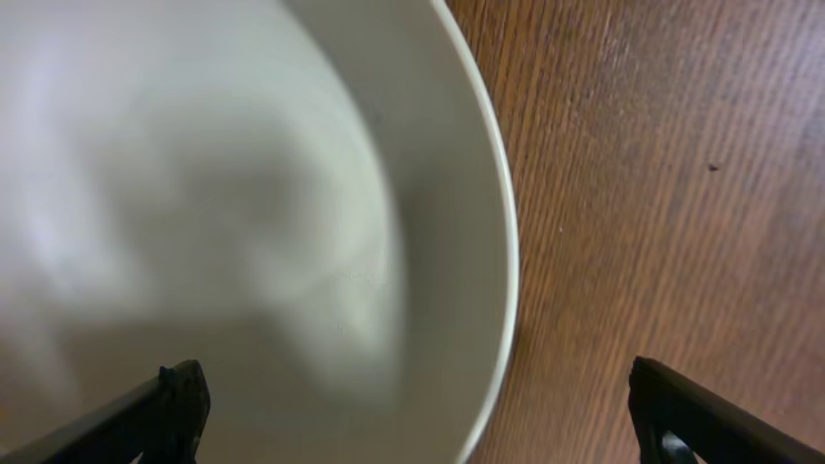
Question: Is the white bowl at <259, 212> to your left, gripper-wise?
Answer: Yes.

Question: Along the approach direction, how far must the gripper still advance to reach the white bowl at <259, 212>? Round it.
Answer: Around 6 cm to go.

